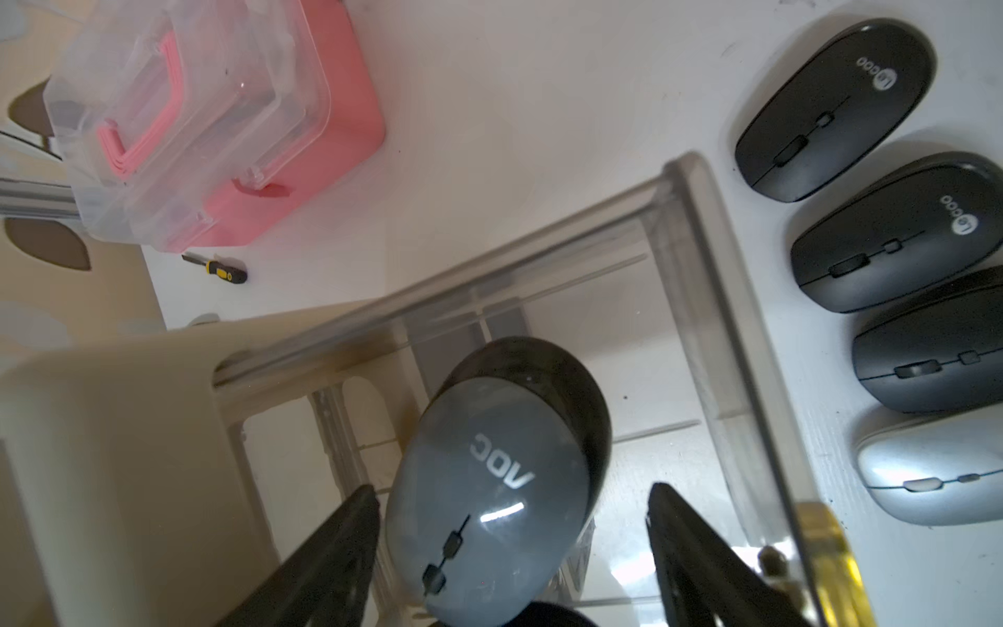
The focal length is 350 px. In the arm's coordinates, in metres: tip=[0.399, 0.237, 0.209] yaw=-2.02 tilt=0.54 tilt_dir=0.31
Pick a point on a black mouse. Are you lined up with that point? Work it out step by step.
Black mouse: at (862, 83)
Where the gripper would land: (602, 359)
Gap right in the picture ≈ 0.132 m
Gap up in the picture ≈ 0.155 m
Picture right, in the arm's axes = (cos(yaw), sin(yaw)) = (cos(-2.02), sin(-2.02)) = (-0.434, -0.901)
Picture up, in the arm's axes = (-sin(yaw), cos(yaw)) = (0.901, -0.434)
Move = gap right × picture right + gap up × picture up = 0.132 × (-0.434, -0.901) + 0.155 × (0.901, -0.434) = (0.082, -0.186) m
Target = tip + move = (0.399, 0.237) + (0.082, -0.186) = (0.481, 0.051) m
Length of the move = √(0.082² + (-0.186)²) = 0.203 m
Lined up (within 0.02 m)? 0.203 ≥ 0.02, so no
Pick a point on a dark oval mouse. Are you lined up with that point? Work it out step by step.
Dark oval mouse: at (921, 225)
Where the gripper would land: (602, 359)
Gap right in the picture ≈ 0.162 m
Gap up in the picture ≈ 0.086 m
Picture right, in the arm's axes = (cos(yaw), sin(yaw)) = (cos(-2.02), sin(-2.02)) = (-0.434, -0.901)
Picture up, in the arm's axes = (-sin(yaw), cos(yaw)) = (0.901, -0.434)
Move = gap right × picture right + gap up × picture up = 0.162 × (-0.434, -0.901) + 0.086 × (0.901, -0.434) = (0.007, -0.183) m
Target = tip + move = (0.399, 0.237) + (0.007, -0.183) = (0.406, 0.054) m
Length of the move = √(0.007² + (-0.183)²) = 0.183 m
Lined up (within 0.02 m)? 0.183 ≥ 0.02, so no
